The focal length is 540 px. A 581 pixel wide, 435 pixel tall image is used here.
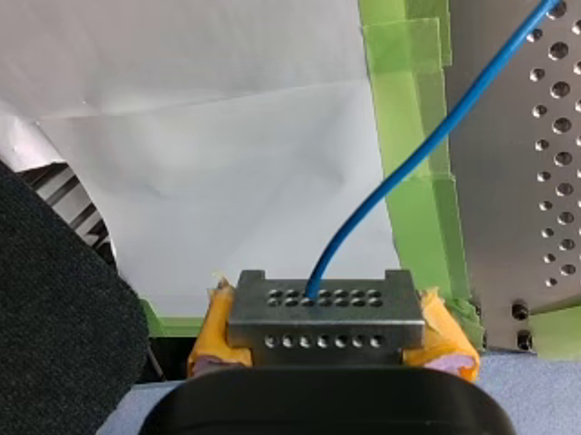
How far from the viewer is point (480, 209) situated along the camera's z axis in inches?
12.87

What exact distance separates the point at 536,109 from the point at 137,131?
263 mm

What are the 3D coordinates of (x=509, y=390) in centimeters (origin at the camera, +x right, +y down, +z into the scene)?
(16.5, 13.1, 40.4)

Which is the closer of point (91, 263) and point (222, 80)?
point (222, 80)

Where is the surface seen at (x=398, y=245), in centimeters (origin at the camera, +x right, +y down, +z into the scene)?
(7.3, 1.9, 36.4)

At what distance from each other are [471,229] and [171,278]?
259 mm

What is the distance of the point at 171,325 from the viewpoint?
0.52m

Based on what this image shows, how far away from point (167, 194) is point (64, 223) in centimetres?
10.8

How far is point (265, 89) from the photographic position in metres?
0.33

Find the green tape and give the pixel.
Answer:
(409,182)

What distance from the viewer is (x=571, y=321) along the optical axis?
0.35m

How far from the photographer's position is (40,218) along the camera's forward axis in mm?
454

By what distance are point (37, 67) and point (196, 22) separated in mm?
142

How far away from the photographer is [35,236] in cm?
44.6

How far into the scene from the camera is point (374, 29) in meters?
0.28

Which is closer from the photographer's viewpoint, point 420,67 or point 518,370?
point 420,67

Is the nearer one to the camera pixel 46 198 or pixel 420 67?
pixel 420 67

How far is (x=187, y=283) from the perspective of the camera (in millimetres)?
471
